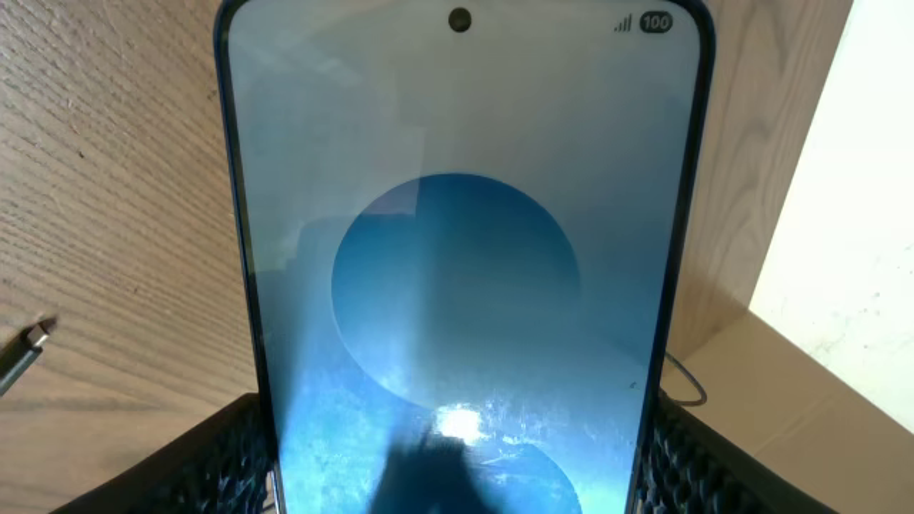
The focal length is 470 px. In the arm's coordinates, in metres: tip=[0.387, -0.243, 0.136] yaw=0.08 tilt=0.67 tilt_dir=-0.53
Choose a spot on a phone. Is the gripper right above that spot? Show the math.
Phone: at (464, 133)
Spot straight below the gripper: (455, 421)
Error right in the image ≈ 0.013 m
Error up in the image ≈ 0.053 m
Image right, in the arm's axes = (cos(yaw), sin(yaw)) = (cos(0.08), sin(0.08)) = (0.997, 0.080)
Image up, in the arm's axes = (-sin(yaw), cos(yaw)) = (-0.080, 0.997)
Move = error right × image right + error up × image up = 0.013 × (0.997, 0.080) + 0.053 × (-0.080, 0.997) = (0.009, 0.054) m
Target = tip + move = (0.387, -0.243) + (0.009, 0.054) = (0.396, -0.189) m
Length of the move = √(0.009² + 0.054²) = 0.055 m
Lined up (within 0.02 m)? 0.055 ≥ 0.02, so no
